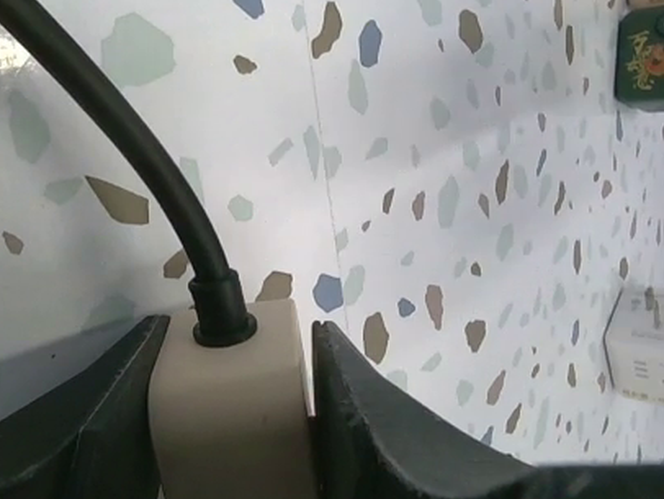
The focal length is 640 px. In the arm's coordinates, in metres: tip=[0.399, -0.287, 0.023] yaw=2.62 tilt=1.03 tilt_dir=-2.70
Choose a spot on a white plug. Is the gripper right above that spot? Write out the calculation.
White plug: pixel (663, 337)
Where the gripper would land: (193, 321)
Offset right in the picture ≈ 0.347 m
Offset up in the picture ≈ -0.058 m
Picture right, in the arm's axes = (cos(yaw), sin(yaw)) = (cos(2.62), sin(2.62)) = (-0.867, 0.498)
Picture up, in the arm's axes = (-sin(yaw), cos(yaw)) = (-0.498, -0.867)
Move = offset right * picture right + offset up * picture up = 0.347 * (-0.867, 0.498) + (-0.058) * (-0.498, -0.867) = (-0.272, 0.223) m
New position = tip + move = (0.399, -0.287) + (-0.272, 0.223) = (0.127, -0.064) m
Length of the move = sqrt((-0.272)^2 + 0.223^2) = 0.352 m
Lined up (within 0.02 m)? 0.352 >= 0.02, so no
